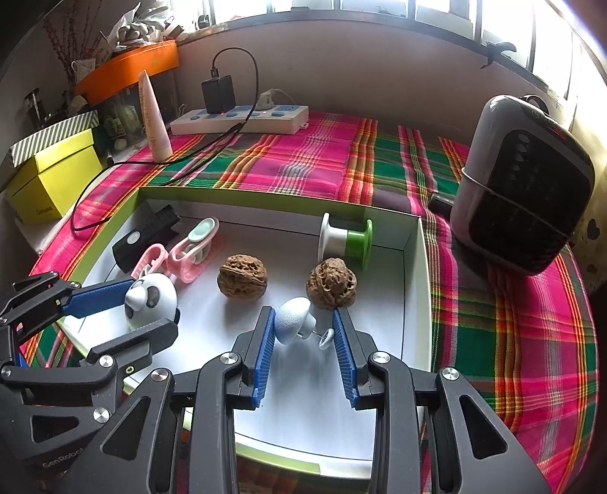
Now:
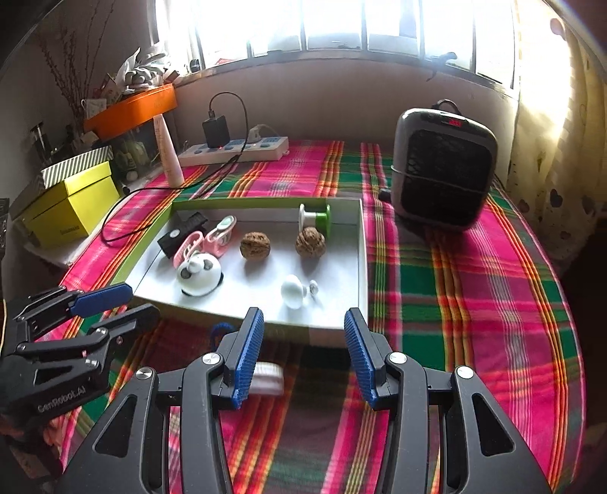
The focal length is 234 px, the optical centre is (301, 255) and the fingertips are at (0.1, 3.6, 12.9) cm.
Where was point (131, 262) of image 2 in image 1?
[83, 271]
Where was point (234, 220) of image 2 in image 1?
[216, 226]
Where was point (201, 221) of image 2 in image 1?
[170, 221]
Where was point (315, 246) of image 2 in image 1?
[339, 297]
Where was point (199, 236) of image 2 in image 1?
[160, 251]
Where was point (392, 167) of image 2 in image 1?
[463, 170]
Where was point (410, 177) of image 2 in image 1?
[492, 194]
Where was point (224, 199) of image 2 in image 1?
[209, 188]
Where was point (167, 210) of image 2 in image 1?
[133, 199]
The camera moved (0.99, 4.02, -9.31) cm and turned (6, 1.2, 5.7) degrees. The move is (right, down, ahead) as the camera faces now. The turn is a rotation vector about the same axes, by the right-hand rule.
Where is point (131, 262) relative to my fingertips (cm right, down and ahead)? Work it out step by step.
Same point in image 1: (83, 271)
Lens distortion: too large to triangulate
Depth by eye ≈ 20.7 cm
Right of the camera ≈ -18.6 cm
Down from the camera ≈ 0.8 cm
From the fingertips = (right, down, depth) - fingertips = (-18.6, 0.8, 20.7) - (0.1, 3.6, 12.9) = (-18.7, -2.8, 7.8) cm
If I closed now, would that point be between the fingertips? no
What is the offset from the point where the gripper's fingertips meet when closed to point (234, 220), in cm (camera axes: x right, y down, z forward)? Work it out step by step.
Same point in image 1: (216, 226)
Lens distortion: small
Corrected for the turn = (216, 226) rotated by (-6, -1.2, -5.7) degrees = (210, 259)
Parallax in y = 259 - 220 = 39 px
Pixels from centre = 259 - 255 = 4 px
Depth = (focal length · move down - pixels from centre · move ahead) / parallax = (234 · 4.02 - 4 · (-9.31)) / 39 = (940.68 - (-37.24)) / 39 = 977.92 / 39 = 25.1 cm
Right of the camera ≈ -7.5 cm
Down from the camera ≈ -3.8 cm
From the fingertips = (right, down, depth) - fingertips = (-7.5, -3.8, 25.1) - (0.1, 3.6, 12.9) = (-7.6, -7.4, 12.2) cm
If I closed now, would that point be between the fingertips? no
